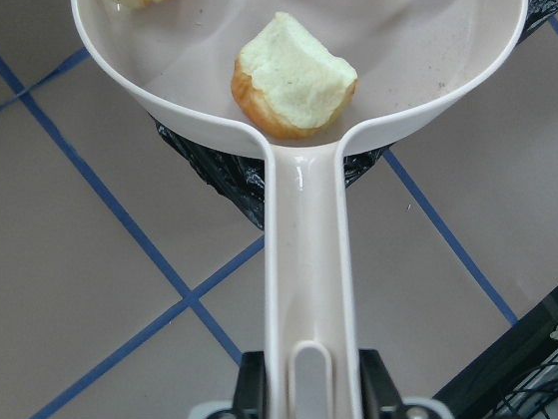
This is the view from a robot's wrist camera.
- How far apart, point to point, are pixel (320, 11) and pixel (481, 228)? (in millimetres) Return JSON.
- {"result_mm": 317}
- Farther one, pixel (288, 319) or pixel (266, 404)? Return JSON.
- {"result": "pixel (288, 319)"}
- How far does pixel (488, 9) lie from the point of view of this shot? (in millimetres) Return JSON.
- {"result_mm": 223}
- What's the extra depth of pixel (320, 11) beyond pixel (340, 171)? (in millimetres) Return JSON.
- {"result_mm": 92}
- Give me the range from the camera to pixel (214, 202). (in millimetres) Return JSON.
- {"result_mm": 438}
